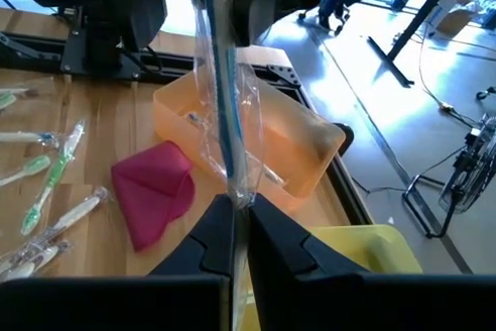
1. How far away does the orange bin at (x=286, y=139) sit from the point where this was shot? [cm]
56.0 centimeters
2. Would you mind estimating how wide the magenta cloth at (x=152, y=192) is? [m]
0.098 meters
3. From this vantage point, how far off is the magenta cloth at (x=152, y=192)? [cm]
41.3 centimeters
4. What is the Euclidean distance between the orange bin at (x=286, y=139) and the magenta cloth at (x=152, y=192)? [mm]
261 millimeters
